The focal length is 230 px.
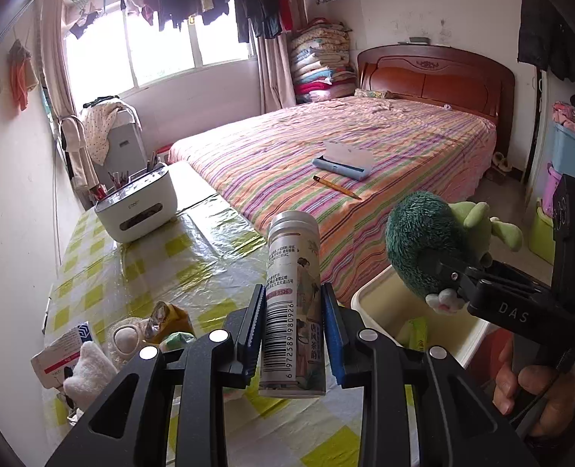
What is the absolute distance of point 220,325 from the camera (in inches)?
11.01

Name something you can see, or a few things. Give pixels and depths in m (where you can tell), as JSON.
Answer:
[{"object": "green wrapper", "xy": [415, 330]}, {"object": "tall cylindrical bottle", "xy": [294, 302], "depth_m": 0.100}, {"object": "white plush", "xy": [89, 370]}, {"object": "small carton", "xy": [59, 351]}, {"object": "crumpled yellow packet", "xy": [169, 317], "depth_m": 0.227}]

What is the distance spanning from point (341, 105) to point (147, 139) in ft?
6.72

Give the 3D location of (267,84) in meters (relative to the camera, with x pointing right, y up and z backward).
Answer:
(-0.247, 1.833, -2.456)

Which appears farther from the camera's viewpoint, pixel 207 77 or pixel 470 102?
pixel 207 77

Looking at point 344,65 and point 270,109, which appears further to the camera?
point 270,109

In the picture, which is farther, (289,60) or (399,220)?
(289,60)

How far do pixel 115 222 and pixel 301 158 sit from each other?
1.731ft

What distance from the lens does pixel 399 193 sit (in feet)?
1.66

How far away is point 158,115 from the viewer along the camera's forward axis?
206.0 cm

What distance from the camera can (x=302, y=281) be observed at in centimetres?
10.8

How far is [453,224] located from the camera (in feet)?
0.47

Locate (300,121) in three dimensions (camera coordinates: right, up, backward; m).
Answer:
(0.066, 0.595, -1.145)

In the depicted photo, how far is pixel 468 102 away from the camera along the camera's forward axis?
1257 millimetres

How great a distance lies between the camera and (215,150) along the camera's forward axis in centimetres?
94.2

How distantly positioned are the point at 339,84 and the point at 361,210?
2.41 meters

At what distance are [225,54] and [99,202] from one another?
2.75 m

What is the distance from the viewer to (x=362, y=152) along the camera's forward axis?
1.716ft
